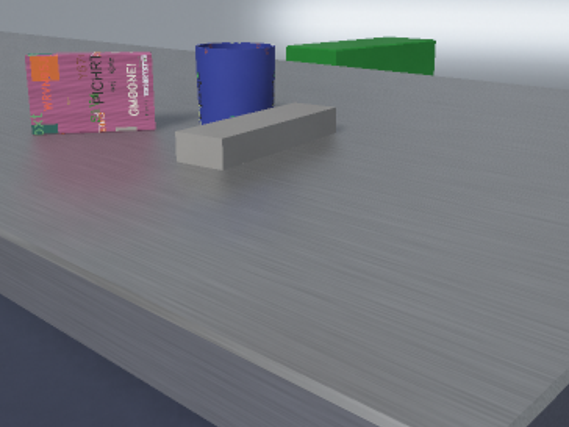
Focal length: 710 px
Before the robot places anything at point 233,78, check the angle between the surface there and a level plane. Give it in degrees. ~89 deg
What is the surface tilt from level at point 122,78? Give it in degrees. ~90 deg
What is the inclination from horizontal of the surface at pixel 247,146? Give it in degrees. ~90 deg
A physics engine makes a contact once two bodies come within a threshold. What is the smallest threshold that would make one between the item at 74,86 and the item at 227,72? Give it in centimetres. ~2.9 cm
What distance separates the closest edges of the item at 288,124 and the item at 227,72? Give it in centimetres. ~1.4 cm
